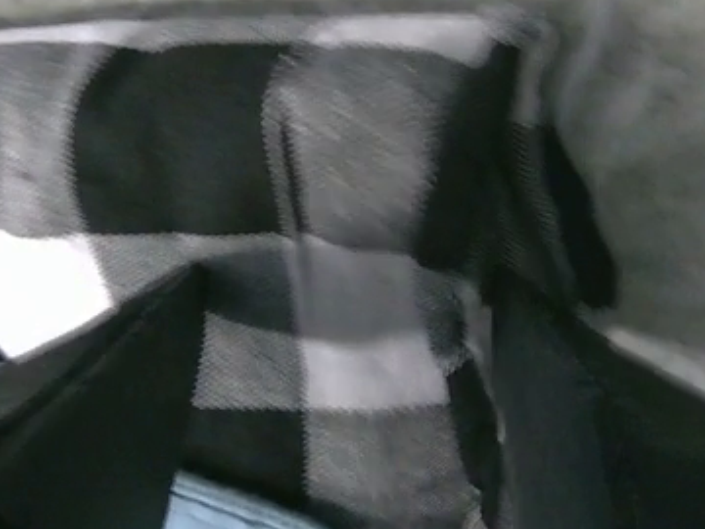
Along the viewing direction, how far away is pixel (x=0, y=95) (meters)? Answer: roughly 0.145 meters
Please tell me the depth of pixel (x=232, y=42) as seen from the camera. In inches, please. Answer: roughly 5.1 inches
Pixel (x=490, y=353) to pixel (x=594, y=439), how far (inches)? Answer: roughly 2.5 inches
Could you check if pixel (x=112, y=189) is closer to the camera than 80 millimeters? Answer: nope
